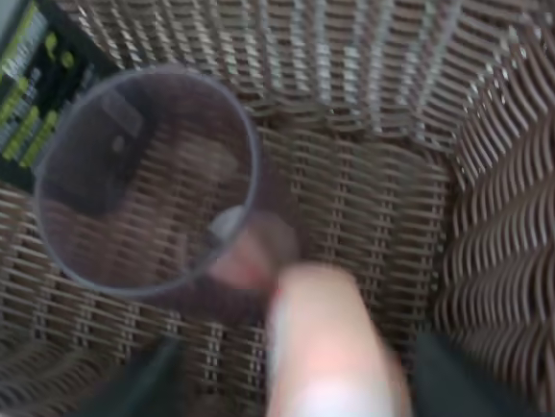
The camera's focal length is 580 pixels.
1. Is the surface at (83, 332) at less than 630 millimetres from the camera?
yes
2. Given 100 millimetres, is the surface at (367, 139) nearer the camera than that?
no
3. checking depth order, the surface at (518, 113) or the surface at (72, 3) nearer the camera? Answer in a sentence.
Checking the surface at (518, 113) against the surface at (72, 3), the one with less depth is the surface at (518, 113).
4. Please compare the surface at (491, 273) and the surface at (47, 310) and say which is nearer to the camera. Answer in a sentence.
Weighing the surface at (491, 273) against the surface at (47, 310) for camera distance, the nearer is the surface at (491, 273).
5. Is distance camera to the surface at (177, 242) smaller than 610 millimetres?
yes
6. What's the as-the-crow-flies distance from the surface at (72, 3) to the surface at (491, 273)? Answer in a sentence.
Measured in 3D, the distance from the surface at (72, 3) to the surface at (491, 273) is 216 millimetres.
7. Estimate, in the real 3D scene, the distance from the surface at (47, 310) to the surface at (177, 242). Answer in a sentence.
In the real scene, the surface at (47, 310) and the surface at (177, 242) are separated by 74 millimetres, point to point.
